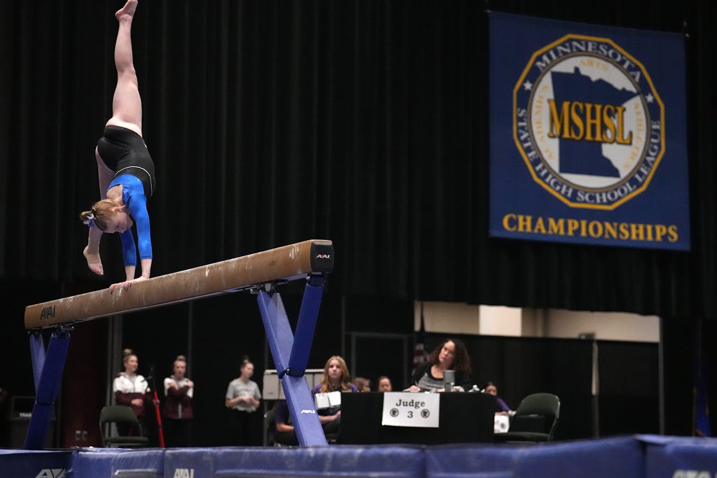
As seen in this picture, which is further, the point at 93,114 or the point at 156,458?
the point at 93,114

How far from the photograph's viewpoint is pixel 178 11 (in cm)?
2135

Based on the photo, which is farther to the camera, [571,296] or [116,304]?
[571,296]

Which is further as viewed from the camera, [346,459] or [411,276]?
[411,276]

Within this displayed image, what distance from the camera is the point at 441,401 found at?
12.8 meters

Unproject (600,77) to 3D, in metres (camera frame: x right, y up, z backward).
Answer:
(3.12, 2.08, -24.75)

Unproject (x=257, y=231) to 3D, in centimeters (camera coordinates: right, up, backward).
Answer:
(-114, 9, -2164)

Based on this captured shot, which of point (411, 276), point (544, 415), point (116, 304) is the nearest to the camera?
point (116, 304)

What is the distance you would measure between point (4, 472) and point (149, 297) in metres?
1.19

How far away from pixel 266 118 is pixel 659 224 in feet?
18.8

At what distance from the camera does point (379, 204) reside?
2282 centimetres

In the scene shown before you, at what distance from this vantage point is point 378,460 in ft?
20.5

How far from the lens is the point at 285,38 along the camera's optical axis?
73.1 feet

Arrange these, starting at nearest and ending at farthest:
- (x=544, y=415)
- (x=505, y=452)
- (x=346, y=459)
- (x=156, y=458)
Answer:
1. (x=505, y=452)
2. (x=346, y=459)
3. (x=156, y=458)
4. (x=544, y=415)

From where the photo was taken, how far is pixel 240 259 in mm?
8923

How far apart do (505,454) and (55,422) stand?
1830cm

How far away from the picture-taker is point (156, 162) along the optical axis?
20.7 m

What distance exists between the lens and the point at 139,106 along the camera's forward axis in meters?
11.2

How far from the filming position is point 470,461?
561cm

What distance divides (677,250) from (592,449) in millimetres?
20086

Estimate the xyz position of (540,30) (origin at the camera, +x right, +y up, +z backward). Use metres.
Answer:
(2.32, 2.65, -24.40)

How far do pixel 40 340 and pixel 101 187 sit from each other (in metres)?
1.80

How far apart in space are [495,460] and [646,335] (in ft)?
89.4
